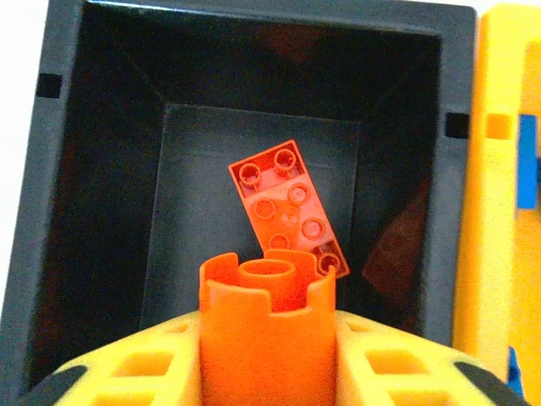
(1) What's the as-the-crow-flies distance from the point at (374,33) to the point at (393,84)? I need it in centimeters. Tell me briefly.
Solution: As the crow flies, the point at (374,33) to the point at (393,84) is 3.3 centimeters.
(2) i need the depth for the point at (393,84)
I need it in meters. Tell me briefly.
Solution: The z-distance from the camera to the point at (393,84) is 0.122 meters.
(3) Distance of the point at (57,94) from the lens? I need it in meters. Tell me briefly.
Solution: The point at (57,94) sits 0.091 meters from the camera.
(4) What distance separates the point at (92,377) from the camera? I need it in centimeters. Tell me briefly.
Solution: The z-distance from the camera to the point at (92,377) is 5.9 centimeters.
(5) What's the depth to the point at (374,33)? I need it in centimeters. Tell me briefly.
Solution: The point at (374,33) is at a depth of 9.3 centimeters.
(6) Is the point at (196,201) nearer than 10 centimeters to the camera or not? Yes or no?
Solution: No
